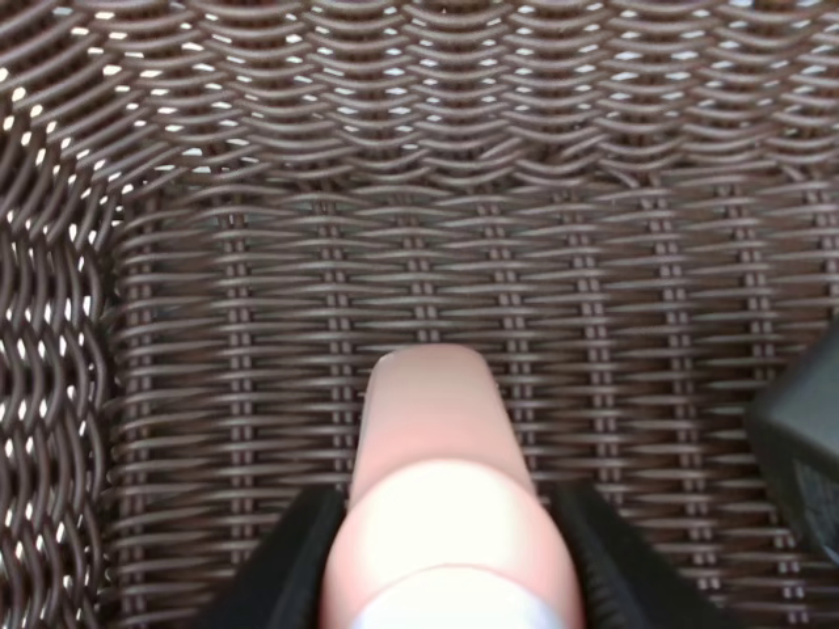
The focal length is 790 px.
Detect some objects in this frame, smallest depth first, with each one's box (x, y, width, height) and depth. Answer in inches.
1. black plastic object: [746, 322, 93, 240], 6.0 in
2. brown wicker basket: [0, 0, 839, 629], 8.0 in

